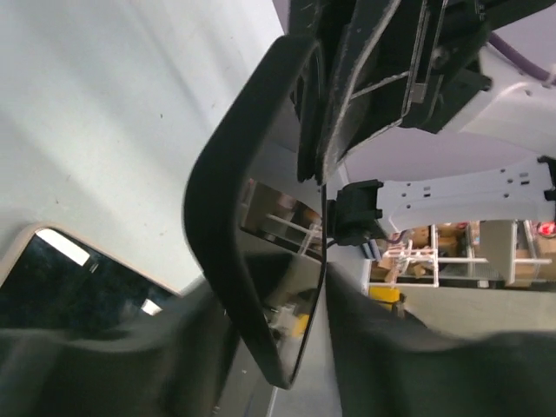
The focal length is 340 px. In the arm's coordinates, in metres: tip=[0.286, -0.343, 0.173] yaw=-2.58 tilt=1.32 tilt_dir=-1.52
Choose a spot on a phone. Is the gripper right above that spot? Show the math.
Phone: at (61, 284)
Where the gripper would land: (67, 252)
Offset right in the picture ≈ -0.003 m
Offset up in the picture ≈ -0.021 m
Picture right, in the arm's axes = (cos(yaw), sin(yaw)) = (cos(-2.58), sin(-2.58)) = (-0.846, -0.533)
Picture up, in the arm's axes = (-sin(yaw), cos(yaw)) = (0.533, -0.846)
Move = offset right × picture right + offset up × picture up = -0.003 × (-0.846, -0.533) + (-0.021) × (0.533, -0.846) = (-0.009, 0.019) m
New position = tip + move = (0.286, -0.343) + (-0.009, 0.019) = (0.277, -0.324) m
Distance to move = √((-0.009)² + 0.019²) = 0.021 m
Lined up (within 0.02 m)? 0.021 ≥ 0.02, so no
